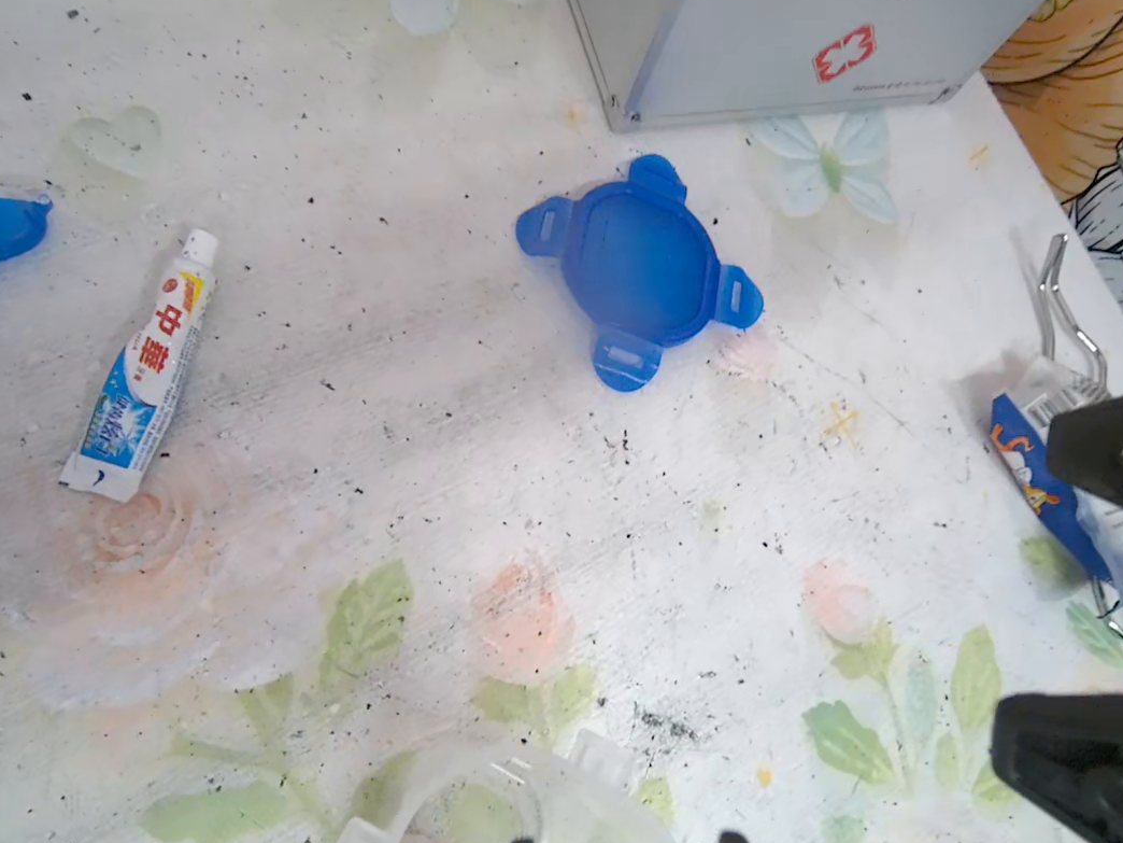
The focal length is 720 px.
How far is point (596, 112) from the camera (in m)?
0.396
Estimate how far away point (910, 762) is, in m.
0.354
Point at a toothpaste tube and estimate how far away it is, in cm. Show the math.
Pixel: (141, 395)
Endpoints: (94, 492), (215, 237)
Apparent size = sqrt((215 - 94)^2 + (492 - 237)^2) = 282 px
Actual size: about 10.5 cm
Depth = focal length * actual size / apparent size = 720 * 10.5 / 282 = 26.8 cm
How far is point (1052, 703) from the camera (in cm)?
10.8
